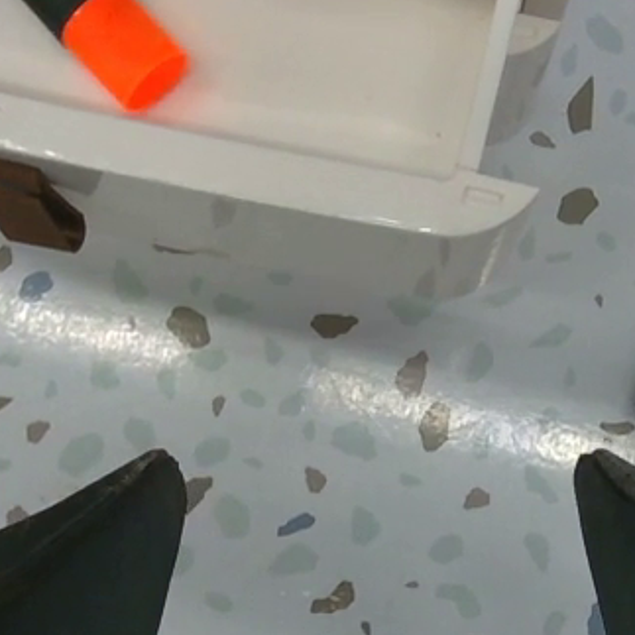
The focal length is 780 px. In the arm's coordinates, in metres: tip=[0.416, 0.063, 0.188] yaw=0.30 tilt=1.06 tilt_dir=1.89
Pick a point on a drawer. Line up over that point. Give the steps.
Drawer: pixel (352, 24)
Where the gripper would land: (396, 496)
Gap right in the picture: about -0.011 m
Gap up in the picture: about 0.150 m
Picture right, in the arm's axes = (cos(yaw), sin(yaw)) = (cos(0.30), sin(0.30)) = (0.955, 0.296)
Picture up, in the arm's axes = (-sin(yaw), cos(yaw)) = (-0.296, 0.955)
Move = gap right * picture right + gap up * picture up = -0.011 * (0.955, 0.296) + 0.150 * (-0.296, 0.955) = (-0.055, 0.140) m
Goal = tip + move = (0.416, 0.063) + (-0.055, 0.140) = (0.361, 0.203) m
Distance to move = sqrt((-0.055)^2 + 0.140^2) = 0.150 m
Lined up to begin with (within 0.02 m)? 0.150 >= 0.02, so no
